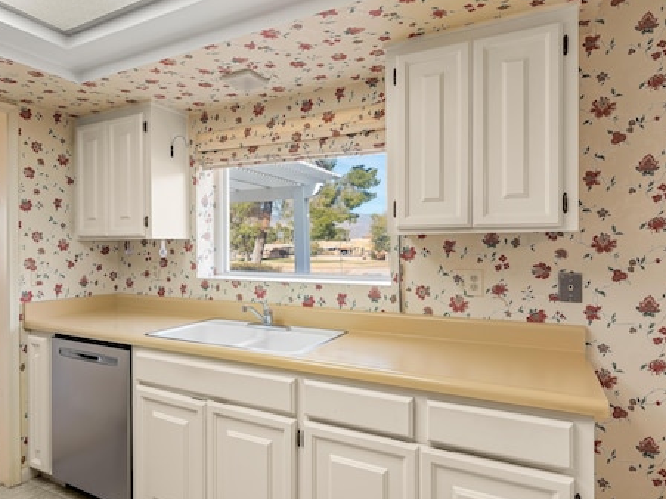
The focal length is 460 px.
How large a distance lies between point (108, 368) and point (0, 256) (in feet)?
3.18

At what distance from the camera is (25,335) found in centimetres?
242

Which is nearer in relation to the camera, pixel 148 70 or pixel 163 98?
pixel 148 70

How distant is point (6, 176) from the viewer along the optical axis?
7.73 feet

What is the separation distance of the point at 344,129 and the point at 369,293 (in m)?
0.81

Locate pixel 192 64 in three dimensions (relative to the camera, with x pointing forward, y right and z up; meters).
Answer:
(1.98, -0.62, 0.82)

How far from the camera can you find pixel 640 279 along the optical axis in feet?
5.91

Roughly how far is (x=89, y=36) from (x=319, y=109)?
1108 millimetres

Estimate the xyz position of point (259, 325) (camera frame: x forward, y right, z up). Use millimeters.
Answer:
(2386, -395, -399)

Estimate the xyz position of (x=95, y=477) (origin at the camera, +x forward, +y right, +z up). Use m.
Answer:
(2.17, -1.18, -1.13)

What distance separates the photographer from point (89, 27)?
188 centimetres

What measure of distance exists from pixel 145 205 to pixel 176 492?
145 cm

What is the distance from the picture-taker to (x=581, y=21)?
1.84m

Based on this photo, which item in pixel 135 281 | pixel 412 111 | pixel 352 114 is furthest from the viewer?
pixel 135 281

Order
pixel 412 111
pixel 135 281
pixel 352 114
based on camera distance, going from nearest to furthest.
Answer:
pixel 412 111, pixel 352 114, pixel 135 281

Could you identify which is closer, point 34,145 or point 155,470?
point 155,470

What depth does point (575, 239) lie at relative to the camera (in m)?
1.89

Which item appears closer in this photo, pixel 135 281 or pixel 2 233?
pixel 2 233

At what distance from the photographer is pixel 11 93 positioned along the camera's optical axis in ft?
7.46

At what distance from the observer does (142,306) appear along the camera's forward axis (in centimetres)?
286

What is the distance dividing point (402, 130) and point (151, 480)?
187 cm

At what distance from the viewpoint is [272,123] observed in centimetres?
250

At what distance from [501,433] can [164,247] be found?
83.6 inches
